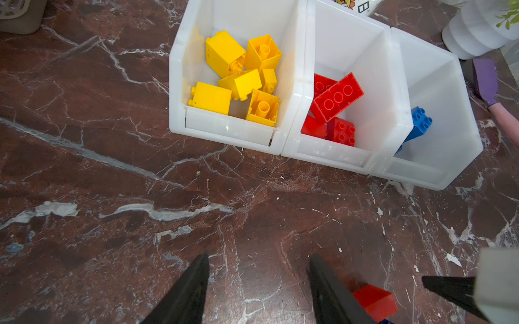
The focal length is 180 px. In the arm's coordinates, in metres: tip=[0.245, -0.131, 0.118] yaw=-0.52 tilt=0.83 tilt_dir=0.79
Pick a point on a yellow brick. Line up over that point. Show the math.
Yellow brick: at (263, 106)
Going straight down, the gripper lands at: (230, 245)
Gap right in the image ≈ 0.026 m
Gap up in the image ≈ 0.138 m
Image right, in the arm's axes = (cos(yaw), sin(yaw)) = (cos(-0.52), sin(-0.52)) = (0.868, -0.497)
Image up, in the arm's axes = (-sin(yaw), cos(yaw)) = (0.497, 0.868)
Move = gap right × image right + gap up × image up = 0.026 × (0.868, -0.497) + 0.138 × (0.497, 0.868) = (0.091, 0.107) m
Target = tip + move = (0.245, -0.131) + (0.091, 0.107) = (0.336, -0.024) m
Length of the move = √(0.091² + 0.107²) = 0.140 m
Lined up already (within 0.02 m)? 0.140 ≥ 0.02, so no
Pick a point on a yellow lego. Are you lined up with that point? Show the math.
Yellow lego: at (224, 51)
Going straight down, the gripper lands at: (230, 245)
Gap right in the image ≈ -0.022 m
Gap up in the image ≈ 0.205 m
Image right, in the arm's axes = (cos(yaw), sin(yaw)) = (cos(-0.52), sin(-0.52)) = (0.868, -0.497)
Image up, in the arm's axes = (-sin(yaw), cos(yaw)) = (0.497, 0.868)
Move = gap right × image right + gap up × image up = -0.022 × (0.868, -0.497) + 0.205 × (0.497, 0.868) = (0.083, 0.189) m
Target = tip + move = (0.245, -0.131) + (0.083, 0.189) = (0.328, 0.058) m
Length of the move = √(0.083² + 0.189²) = 0.206 m
Lined up (within 0.02 m)? 0.206 ≥ 0.02, so no
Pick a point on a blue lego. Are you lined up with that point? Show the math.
Blue lego: at (422, 122)
Going straight down, the gripper lands at: (230, 245)
Gap right in the image ≈ 0.268 m
Gap up in the image ≈ 0.151 m
Image right, in the arm's axes = (cos(yaw), sin(yaw)) = (cos(-0.52), sin(-0.52)) = (0.868, -0.497)
Image up, in the arm's axes = (-sin(yaw), cos(yaw)) = (0.497, 0.868)
Move = gap right × image right + gap up × image up = 0.268 × (0.868, -0.497) + 0.151 × (0.497, 0.868) = (0.308, -0.002) m
Target = tip + move = (0.245, -0.131) + (0.308, -0.002) = (0.553, -0.133) m
Length of the move = √(0.308² + (-0.002)²) = 0.308 m
Lined up (within 0.02 m)? 0.308 ≥ 0.02, so no
